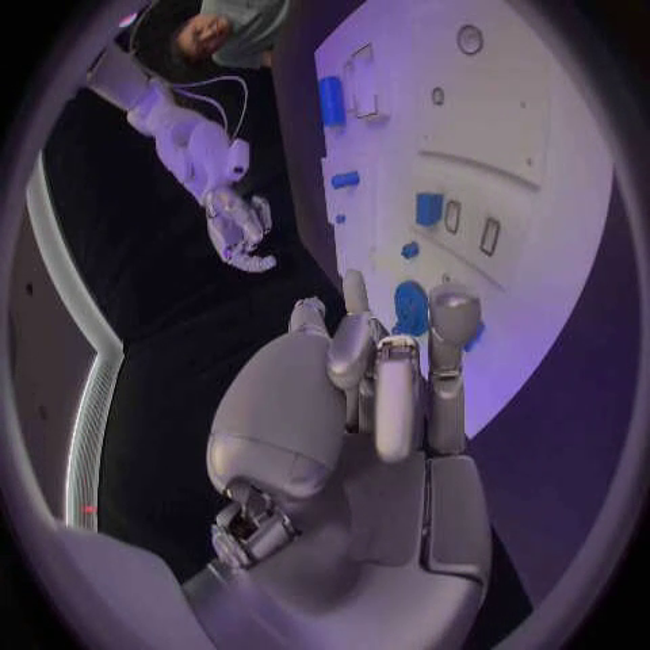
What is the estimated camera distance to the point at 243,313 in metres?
1.102

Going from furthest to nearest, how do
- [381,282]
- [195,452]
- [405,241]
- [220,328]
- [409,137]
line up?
[220,328] → [195,452] → [381,282] → [405,241] → [409,137]

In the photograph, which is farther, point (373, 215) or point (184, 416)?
point (184, 416)

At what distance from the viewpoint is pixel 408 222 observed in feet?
0.619

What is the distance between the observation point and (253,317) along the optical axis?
1061mm

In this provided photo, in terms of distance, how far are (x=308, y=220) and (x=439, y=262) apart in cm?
48.5

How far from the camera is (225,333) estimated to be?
0.995 metres

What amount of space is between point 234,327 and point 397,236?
103.1 centimetres

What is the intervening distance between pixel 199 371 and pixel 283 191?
859mm

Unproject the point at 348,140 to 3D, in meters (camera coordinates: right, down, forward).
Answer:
(0.032, -0.221, 0.221)

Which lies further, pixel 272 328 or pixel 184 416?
pixel 272 328

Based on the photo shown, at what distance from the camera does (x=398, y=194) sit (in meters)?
0.183

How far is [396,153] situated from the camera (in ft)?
0.528

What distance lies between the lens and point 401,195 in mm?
180

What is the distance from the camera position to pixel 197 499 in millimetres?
445

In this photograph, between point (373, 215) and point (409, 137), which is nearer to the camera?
point (409, 137)

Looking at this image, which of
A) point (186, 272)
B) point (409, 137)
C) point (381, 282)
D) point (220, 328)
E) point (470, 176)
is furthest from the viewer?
point (220, 328)

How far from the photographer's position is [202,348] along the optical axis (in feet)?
3.056

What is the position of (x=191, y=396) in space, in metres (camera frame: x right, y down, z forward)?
(-0.652, 0.271, 0.729)

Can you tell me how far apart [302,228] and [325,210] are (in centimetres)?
26.7

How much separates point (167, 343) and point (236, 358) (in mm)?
653

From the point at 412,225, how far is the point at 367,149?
104 mm

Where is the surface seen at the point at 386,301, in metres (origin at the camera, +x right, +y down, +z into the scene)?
(0.098, -0.033, 0.295)
